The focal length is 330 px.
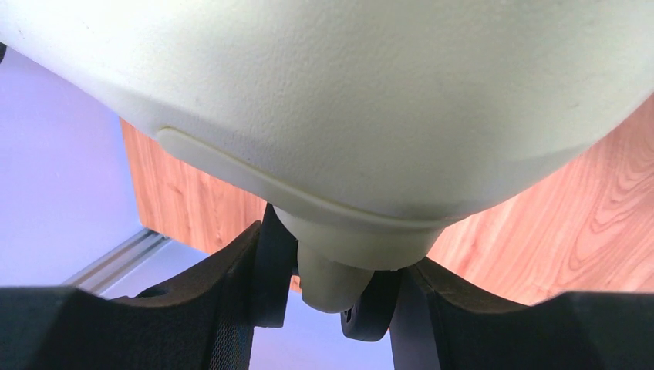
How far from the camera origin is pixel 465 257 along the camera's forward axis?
334mm

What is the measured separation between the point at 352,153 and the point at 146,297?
50 millimetres

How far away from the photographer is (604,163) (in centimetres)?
25.1

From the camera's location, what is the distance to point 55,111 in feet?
1.161

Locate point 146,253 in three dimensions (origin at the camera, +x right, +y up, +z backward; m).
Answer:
(-0.296, -0.103, -0.526)

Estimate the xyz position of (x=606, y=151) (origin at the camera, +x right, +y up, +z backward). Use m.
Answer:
(0.206, 0.028, -0.247)

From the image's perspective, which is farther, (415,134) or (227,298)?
(227,298)

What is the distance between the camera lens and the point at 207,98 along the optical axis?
61 mm

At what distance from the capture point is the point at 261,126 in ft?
0.208

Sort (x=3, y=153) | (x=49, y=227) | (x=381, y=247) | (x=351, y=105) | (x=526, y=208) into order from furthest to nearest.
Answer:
(x=49, y=227)
(x=3, y=153)
(x=526, y=208)
(x=381, y=247)
(x=351, y=105)

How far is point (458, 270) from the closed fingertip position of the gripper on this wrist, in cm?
24.4

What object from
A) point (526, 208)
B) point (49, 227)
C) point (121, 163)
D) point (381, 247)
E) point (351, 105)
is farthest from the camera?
point (121, 163)

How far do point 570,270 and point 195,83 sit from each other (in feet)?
1.153

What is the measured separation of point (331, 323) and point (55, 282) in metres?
0.364

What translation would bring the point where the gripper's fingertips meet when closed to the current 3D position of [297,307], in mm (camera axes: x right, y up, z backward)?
(-50, -153, -328)

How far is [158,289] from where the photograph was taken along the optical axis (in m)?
0.075

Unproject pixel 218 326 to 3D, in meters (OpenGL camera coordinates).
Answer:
(-0.028, -0.034, -0.081)

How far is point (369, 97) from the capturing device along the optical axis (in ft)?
0.189

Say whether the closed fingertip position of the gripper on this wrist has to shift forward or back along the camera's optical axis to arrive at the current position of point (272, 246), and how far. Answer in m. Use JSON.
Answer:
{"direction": "back", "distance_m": 0.044}

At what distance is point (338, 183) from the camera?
0.070 metres

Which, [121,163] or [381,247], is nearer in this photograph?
[381,247]

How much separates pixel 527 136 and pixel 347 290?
69 mm

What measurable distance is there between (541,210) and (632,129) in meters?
0.086

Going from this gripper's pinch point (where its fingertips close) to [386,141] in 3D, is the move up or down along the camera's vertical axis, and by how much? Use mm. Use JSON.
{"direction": "up", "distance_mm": 27}

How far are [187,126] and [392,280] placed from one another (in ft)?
0.256

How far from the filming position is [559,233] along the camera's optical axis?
0.288m

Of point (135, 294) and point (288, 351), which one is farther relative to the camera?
point (135, 294)
